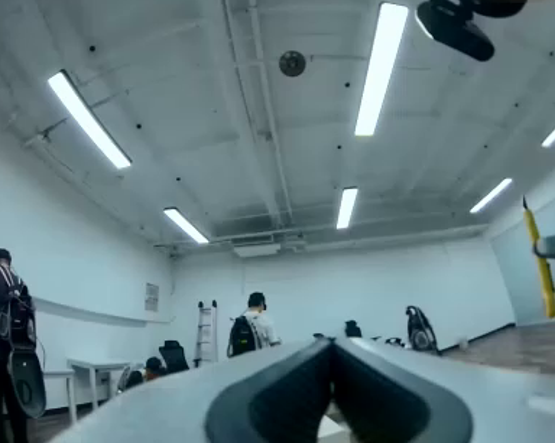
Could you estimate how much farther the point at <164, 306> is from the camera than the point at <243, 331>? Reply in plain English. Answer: 2.29 m.
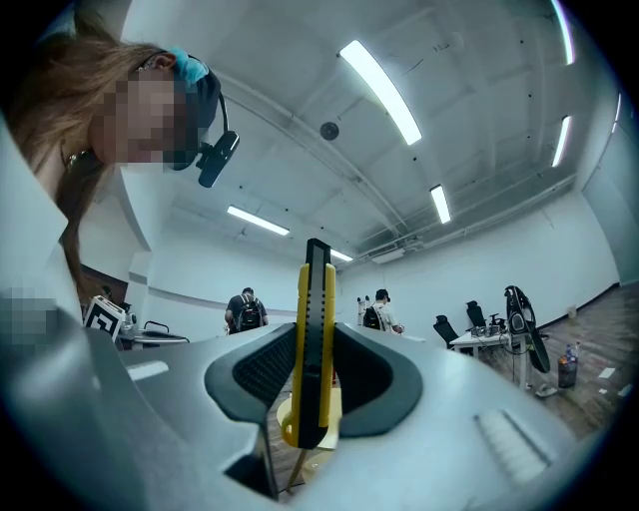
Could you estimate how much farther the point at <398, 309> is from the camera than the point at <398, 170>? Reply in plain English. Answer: 1.15 m.
